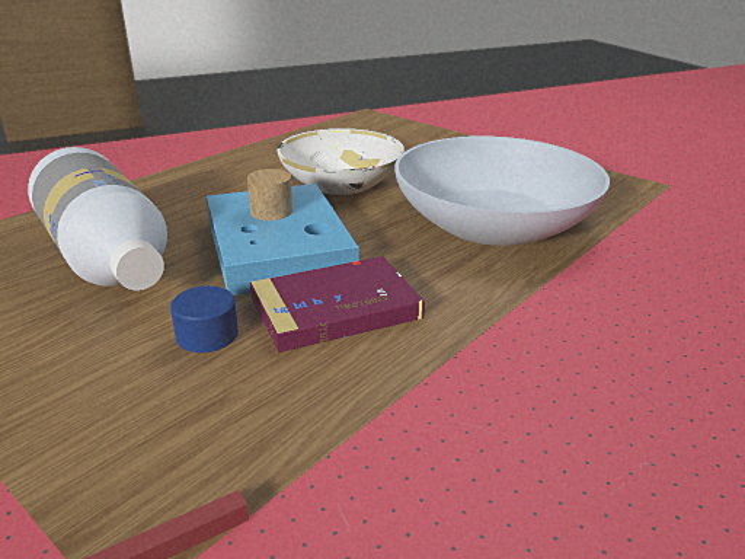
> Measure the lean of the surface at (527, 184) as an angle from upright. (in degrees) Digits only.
49
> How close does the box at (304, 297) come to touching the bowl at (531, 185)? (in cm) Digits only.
6
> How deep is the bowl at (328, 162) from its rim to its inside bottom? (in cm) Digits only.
3
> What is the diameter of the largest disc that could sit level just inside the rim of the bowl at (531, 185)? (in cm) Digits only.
17
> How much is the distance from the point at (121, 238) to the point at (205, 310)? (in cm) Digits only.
8
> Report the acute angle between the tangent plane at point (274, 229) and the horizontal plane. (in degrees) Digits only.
0
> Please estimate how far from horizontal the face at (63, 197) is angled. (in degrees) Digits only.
40
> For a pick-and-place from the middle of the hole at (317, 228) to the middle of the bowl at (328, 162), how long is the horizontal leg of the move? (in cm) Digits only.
15
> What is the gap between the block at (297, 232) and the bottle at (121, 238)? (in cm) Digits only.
3
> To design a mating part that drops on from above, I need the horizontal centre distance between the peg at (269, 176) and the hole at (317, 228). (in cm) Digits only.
5
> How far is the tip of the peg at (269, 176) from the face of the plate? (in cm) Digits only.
3
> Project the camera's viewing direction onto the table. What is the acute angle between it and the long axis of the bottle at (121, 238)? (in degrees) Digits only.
36
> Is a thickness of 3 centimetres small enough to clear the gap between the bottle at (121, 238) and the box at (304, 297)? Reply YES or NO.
YES
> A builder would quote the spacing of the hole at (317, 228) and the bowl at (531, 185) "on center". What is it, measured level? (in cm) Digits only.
16
